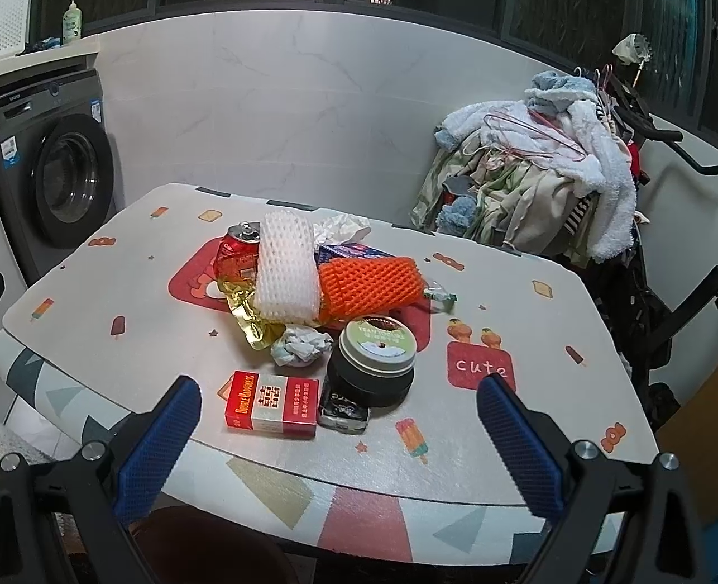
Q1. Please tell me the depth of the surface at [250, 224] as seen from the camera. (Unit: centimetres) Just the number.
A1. 41.9

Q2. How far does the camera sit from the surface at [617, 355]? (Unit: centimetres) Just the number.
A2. 45.6

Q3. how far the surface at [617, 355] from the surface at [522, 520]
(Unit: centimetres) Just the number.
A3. 36.1

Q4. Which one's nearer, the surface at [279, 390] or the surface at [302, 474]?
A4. surface at [302, 474]

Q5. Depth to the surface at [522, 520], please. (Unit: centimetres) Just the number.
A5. 25.5

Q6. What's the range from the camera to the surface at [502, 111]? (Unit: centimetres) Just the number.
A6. 98.8

